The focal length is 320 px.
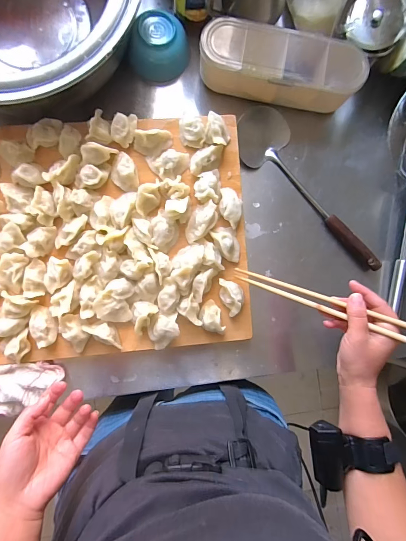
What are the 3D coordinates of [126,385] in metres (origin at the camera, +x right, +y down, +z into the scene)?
(-0.124, 0.185, 0.522)

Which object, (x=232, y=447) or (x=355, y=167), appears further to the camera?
(x=355, y=167)

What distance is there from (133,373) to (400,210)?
55.0 centimetres

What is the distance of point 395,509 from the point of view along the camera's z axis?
13.79 inches

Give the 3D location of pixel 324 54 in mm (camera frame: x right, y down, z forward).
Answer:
(193, -343, 516)

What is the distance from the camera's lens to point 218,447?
373mm

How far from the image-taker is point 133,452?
36.3cm

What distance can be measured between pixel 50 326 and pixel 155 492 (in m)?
0.286

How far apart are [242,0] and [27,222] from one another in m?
0.480

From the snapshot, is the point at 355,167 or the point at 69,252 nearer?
the point at 69,252

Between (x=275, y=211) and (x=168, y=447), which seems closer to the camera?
(x=168, y=447)

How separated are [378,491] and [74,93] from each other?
27.57 inches

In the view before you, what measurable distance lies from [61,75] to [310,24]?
0.423 meters

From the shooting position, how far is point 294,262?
56.1cm

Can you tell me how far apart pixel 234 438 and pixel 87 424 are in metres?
0.177

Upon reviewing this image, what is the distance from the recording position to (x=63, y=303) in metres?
0.473

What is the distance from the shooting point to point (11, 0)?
539mm

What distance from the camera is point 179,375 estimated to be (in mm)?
530

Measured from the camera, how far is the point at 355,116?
2.007ft

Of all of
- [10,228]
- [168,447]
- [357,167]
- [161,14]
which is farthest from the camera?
[357,167]

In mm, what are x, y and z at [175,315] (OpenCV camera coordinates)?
(-42, 70, 496)

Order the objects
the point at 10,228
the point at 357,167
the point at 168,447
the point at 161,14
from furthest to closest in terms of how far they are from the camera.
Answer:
the point at 357,167, the point at 161,14, the point at 10,228, the point at 168,447

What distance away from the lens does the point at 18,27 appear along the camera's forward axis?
54.1cm
